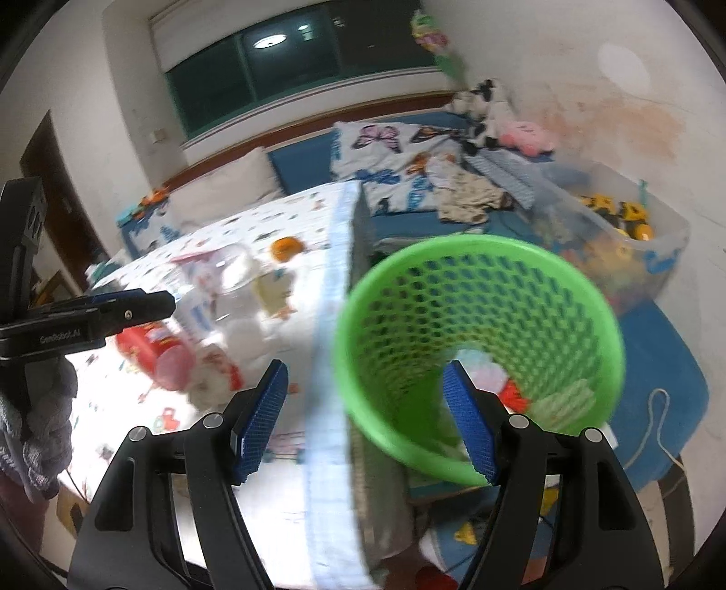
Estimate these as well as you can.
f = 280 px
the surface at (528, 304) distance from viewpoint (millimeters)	311
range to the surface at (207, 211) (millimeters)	1166
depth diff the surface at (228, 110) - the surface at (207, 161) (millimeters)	242
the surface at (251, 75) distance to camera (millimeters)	1505
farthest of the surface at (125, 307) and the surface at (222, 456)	surface at (125, 307)
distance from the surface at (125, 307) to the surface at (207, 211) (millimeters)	1285
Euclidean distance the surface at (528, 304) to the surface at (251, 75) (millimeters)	2309
